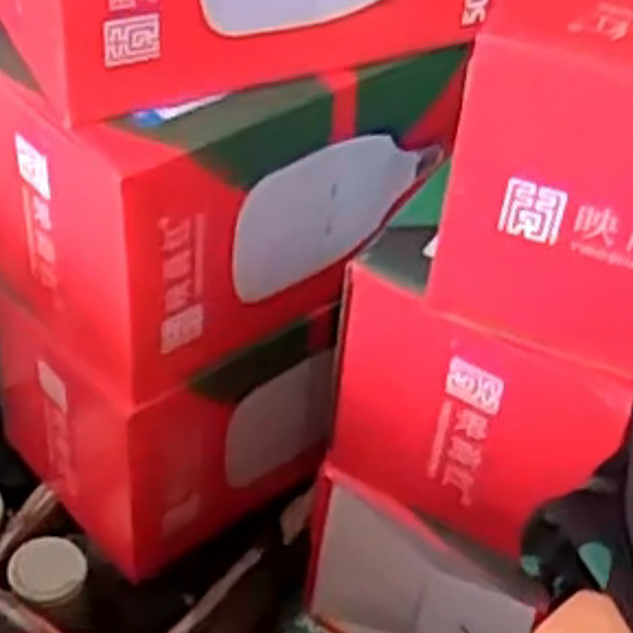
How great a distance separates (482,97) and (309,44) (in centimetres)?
13.2

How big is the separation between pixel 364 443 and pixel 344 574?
10.3 centimetres

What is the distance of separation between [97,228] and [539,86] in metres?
0.194

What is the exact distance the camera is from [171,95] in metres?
0.511

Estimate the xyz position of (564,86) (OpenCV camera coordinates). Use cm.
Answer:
(8.0, -7.5, 40.6)

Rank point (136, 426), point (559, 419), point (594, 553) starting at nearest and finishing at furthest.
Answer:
point (594, 553), point (559, 419), point (136, 426)

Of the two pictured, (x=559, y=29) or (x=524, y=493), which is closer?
(x=559, y=29)

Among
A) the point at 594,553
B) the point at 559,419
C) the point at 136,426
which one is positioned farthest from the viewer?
the point at 136,426

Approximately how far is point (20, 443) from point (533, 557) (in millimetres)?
355

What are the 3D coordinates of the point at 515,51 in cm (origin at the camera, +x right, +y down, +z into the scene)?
(6.4, -8.5, 40.3)

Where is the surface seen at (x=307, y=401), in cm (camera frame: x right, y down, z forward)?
(-0.4, 4.4, 65.5)

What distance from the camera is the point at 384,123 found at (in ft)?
1.887

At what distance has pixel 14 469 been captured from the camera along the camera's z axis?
700 millimetres

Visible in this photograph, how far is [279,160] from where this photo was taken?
53.1 cm

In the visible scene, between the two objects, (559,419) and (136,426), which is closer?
(559,419)

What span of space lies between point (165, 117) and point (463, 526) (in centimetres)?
22.7

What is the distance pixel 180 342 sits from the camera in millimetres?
558

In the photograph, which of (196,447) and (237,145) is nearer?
(237,145)

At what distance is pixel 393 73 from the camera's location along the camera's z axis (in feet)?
1.831

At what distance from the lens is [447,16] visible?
1.814 ft

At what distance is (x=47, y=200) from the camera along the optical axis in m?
0.532

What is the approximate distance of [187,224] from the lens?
1.682ft

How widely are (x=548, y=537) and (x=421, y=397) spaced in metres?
0.124
